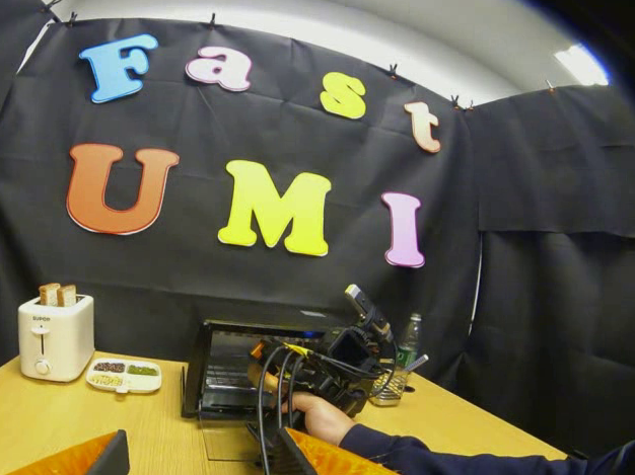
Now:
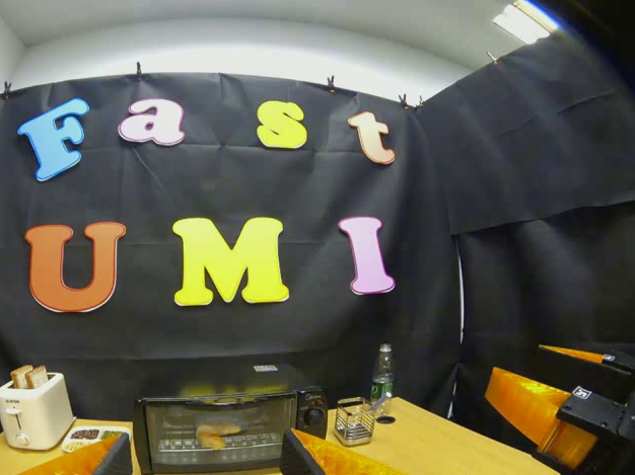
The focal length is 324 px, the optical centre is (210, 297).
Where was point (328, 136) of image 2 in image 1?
[383, 115]
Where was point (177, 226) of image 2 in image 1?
[230, 165]
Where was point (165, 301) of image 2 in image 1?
[208, 236]
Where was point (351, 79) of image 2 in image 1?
[411, 71]
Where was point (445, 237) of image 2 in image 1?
[473, 231]
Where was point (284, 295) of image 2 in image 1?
[323, 250]
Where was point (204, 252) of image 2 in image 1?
[254, 195]
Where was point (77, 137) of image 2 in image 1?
[141, 68]
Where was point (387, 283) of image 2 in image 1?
[418, 259]
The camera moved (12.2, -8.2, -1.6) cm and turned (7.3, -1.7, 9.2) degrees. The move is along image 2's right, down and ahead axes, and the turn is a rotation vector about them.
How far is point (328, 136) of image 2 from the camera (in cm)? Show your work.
Same point in image 1: (383, 115)
Lens distortion: too large to triangulate
Depth by eye ≈ 100.5 cm
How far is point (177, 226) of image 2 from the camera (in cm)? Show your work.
Same point in image 1: (230, 165)
Lens distortion: too large to triangulate
Depth by eye ≈ 91.9 cm
